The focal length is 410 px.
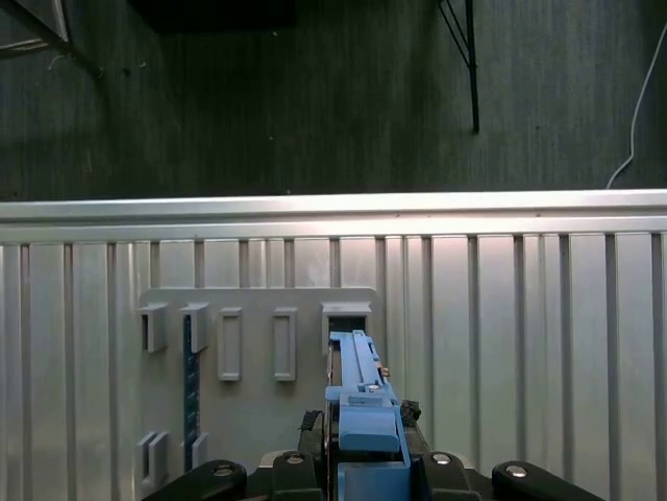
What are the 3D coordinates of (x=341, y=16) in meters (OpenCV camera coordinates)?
(0.027, -0.695, 1.188)

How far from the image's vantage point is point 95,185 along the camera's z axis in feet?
3.921

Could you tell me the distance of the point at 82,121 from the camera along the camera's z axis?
1200mm

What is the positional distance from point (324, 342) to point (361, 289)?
0.199ft

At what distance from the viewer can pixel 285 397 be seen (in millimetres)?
351

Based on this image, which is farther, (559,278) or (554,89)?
(554,89)

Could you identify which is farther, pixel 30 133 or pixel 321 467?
pixel 30 133

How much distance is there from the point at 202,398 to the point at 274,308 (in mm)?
100

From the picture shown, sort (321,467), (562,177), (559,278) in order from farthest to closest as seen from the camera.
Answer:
1. (562,177)
2. (559,278)
3. (321,467)

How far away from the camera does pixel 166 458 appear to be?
35.0cm

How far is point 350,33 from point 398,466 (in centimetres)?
128.1

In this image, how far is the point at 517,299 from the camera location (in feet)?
1.178

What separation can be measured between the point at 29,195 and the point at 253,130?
0.690 meters

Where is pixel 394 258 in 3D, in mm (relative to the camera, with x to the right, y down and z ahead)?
(54, 2, 359)

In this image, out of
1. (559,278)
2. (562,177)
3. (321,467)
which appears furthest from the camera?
(562,177)

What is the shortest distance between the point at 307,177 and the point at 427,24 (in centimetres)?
56.7

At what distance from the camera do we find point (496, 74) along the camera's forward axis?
1.190m

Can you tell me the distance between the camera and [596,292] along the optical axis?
354mm

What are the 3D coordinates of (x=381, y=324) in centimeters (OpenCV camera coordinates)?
(4.3, 5.9, 35.8)

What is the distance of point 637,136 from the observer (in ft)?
3.893

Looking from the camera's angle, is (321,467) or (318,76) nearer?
(321,467)

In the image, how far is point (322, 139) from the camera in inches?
46.50

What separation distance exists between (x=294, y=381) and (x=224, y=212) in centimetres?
15.7
